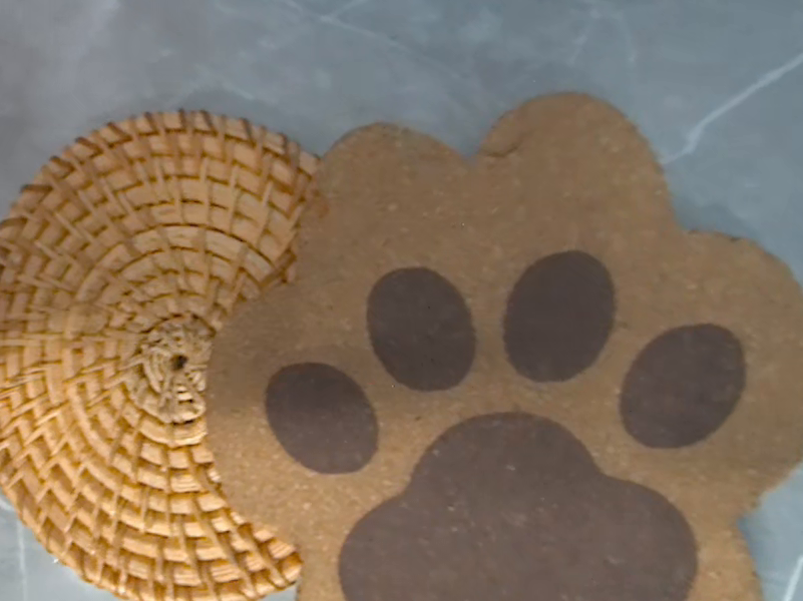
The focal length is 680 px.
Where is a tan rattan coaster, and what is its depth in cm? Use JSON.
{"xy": [145, 235], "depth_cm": 15.5}
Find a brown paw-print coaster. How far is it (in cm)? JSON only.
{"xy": [519, 395], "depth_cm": 13.6}
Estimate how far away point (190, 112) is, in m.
0.153
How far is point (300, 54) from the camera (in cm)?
15.4
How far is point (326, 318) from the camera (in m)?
0.139
